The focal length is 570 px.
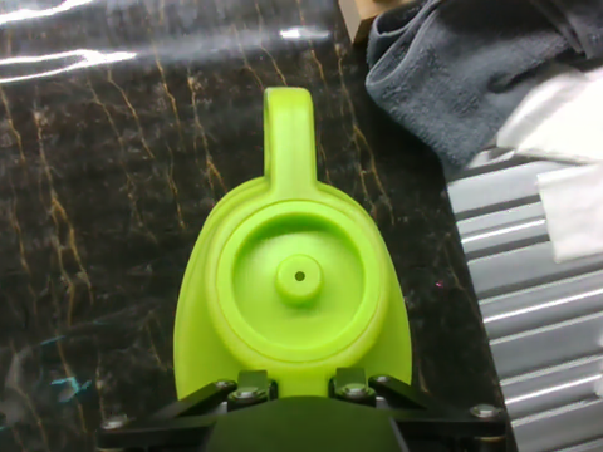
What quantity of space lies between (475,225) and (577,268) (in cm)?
11.0

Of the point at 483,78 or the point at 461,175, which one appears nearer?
the point at 483,78

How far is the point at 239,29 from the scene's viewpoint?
554 millimetres

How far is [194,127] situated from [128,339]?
20.9cm

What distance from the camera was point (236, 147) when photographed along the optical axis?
1.796ft

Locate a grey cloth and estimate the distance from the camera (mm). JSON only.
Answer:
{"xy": [471, 63], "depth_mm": 520}

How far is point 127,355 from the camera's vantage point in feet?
1.742

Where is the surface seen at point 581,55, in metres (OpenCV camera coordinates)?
(0.281, -0.171, 0.566)

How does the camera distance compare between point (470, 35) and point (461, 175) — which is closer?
point (470, 35)

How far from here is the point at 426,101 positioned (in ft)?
1.679

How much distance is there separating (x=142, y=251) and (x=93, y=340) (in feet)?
0.303

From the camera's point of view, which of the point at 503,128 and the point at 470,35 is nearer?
the point at 470,35

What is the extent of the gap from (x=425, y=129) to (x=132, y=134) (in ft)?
0.902

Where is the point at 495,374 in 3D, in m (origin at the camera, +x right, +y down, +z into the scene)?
(0.187, 0.144, 0.547)

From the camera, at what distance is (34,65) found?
54.3 centimetres

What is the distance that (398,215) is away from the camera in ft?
1.811

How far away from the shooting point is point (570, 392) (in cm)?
55.1

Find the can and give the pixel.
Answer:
(295, 289)

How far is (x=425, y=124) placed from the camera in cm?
51.1
